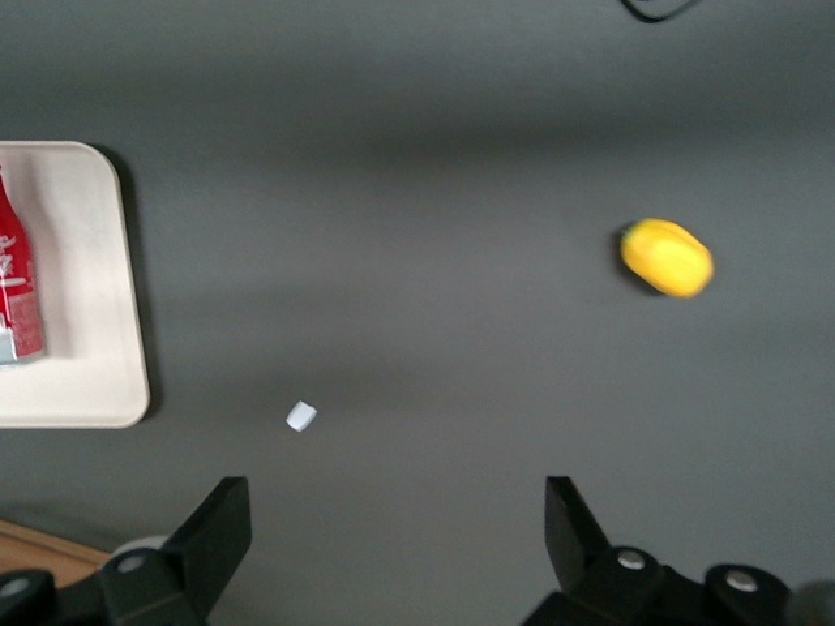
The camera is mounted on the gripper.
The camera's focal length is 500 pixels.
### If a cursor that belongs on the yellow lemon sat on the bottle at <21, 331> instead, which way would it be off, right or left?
Left

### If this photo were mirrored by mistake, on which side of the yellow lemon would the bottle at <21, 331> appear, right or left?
Right

